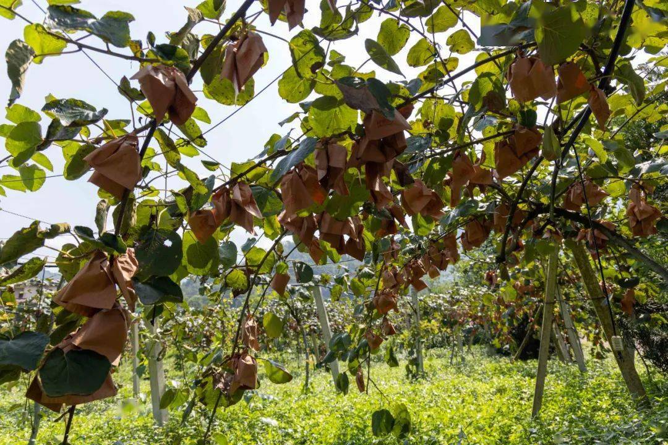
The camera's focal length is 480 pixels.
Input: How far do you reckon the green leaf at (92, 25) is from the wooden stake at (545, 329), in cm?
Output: around 432.4 centimetres
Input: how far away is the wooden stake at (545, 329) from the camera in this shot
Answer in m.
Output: around 4.280 metres
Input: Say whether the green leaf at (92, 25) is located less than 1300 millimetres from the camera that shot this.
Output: yes
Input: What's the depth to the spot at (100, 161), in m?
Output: around 0.899 metres
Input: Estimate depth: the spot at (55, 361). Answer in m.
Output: around 0.856 metres
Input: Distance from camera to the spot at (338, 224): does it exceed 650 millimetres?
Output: yes
